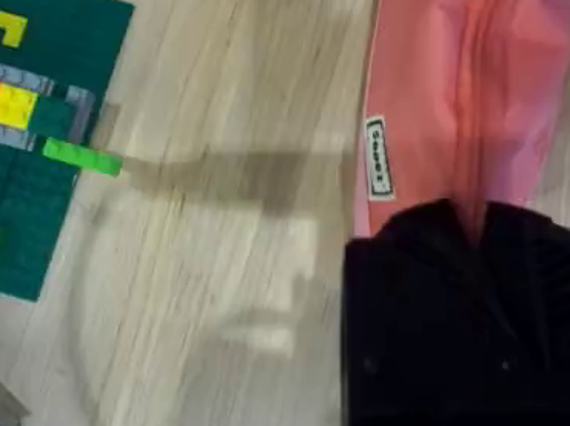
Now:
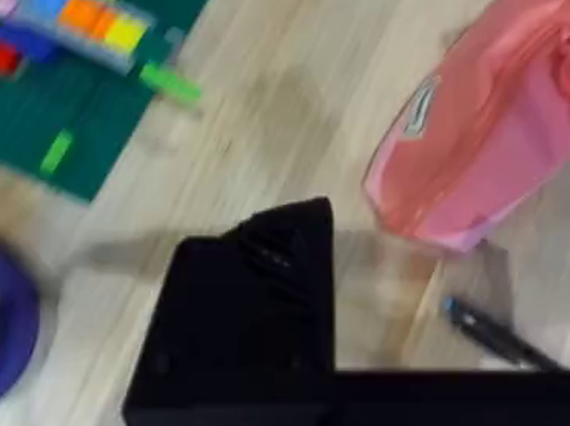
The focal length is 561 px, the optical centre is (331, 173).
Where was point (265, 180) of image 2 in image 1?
[231, 239]
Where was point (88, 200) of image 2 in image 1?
[33, 295]
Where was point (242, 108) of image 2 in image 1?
[192, 152]
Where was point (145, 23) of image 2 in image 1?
[34, 90]
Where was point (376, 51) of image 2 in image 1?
[345, 49]
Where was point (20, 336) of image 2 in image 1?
out of view
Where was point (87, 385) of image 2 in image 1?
out of view
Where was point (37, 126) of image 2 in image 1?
out of view
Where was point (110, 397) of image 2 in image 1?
out of view
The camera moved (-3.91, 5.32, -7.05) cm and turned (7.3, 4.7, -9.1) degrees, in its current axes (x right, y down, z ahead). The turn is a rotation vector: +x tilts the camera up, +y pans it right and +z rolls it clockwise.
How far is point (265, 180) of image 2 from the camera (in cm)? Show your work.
In image 1: (231, 239)
Lens distortion: small
With the camera's turn undone = (231, 239) rotated by (-7.3, -4.7, 9.1) degrees = (165, 293)
Disparity in y = 293 - 180 = 113 px
Pixels from centre = 293 - 173 = 120 px
Depth = (focal length * move down - pixels from centre * move ahead) / disparity = (561 * 5.32 - 120 * (-7.05)) / 113 = (2984.52 - (-846)) / 113 = 3830.52 / 113 = 33.9 cm
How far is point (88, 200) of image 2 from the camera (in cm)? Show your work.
In image 1: (33, 295)
Lens distortion: small
With the camera's turn undone = (33, 295) rotated by (-7.3, -4.7, 9.1) degrees = (-63, 323)
Disparity in x = -63 - 88 = -151 px
Pixels from centre = -63 - 331 = -394 px
Depth = (focal length * move right - pixels from centre * move ahead) / disparity = (561 * (-3.91) - (-394) * (-7.05)) / (-151) = (-2193.51 - 2777.7) / (-151) = -4971.21 / (-151) = 32.9 cm
